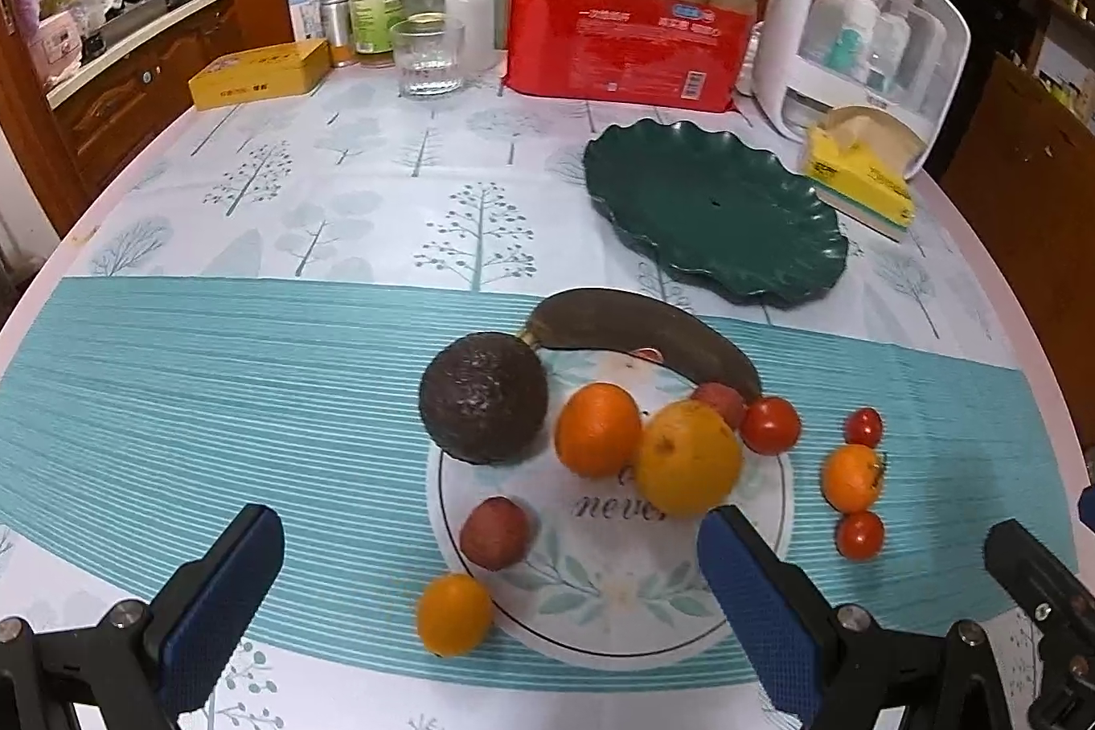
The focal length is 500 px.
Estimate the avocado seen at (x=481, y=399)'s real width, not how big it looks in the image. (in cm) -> Around 5.8 cm, I'd say.
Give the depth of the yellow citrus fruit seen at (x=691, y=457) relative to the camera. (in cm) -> Approximately 20.2 cm.
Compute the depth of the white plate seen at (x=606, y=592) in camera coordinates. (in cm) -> The depth is 21.2 cm.
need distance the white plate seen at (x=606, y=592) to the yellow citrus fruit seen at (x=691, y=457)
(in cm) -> About 7.5 cm.
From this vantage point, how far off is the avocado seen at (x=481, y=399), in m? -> About 0.212 m.
